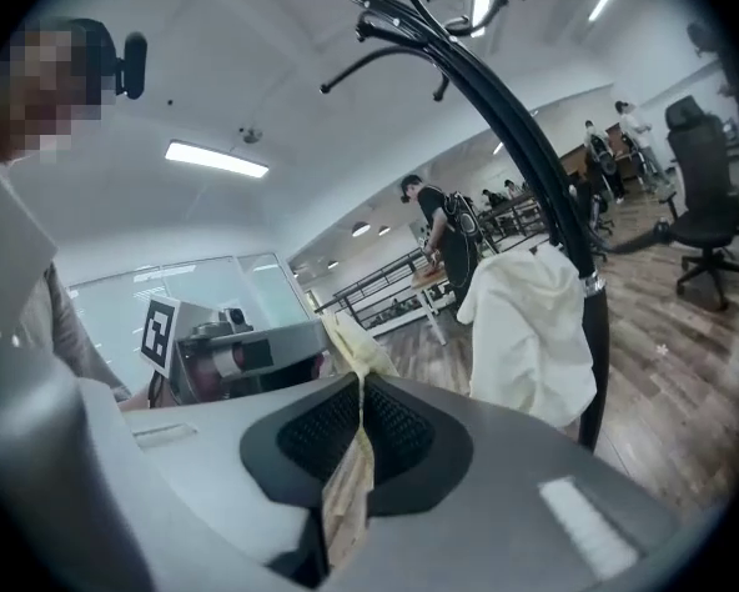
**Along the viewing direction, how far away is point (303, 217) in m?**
Approx. 3.01 m

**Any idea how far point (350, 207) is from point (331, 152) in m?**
Approx. 0.95 m

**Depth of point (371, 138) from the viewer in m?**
Approx. 2.29 m

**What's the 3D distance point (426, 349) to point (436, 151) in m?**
Approx. 2.72 m

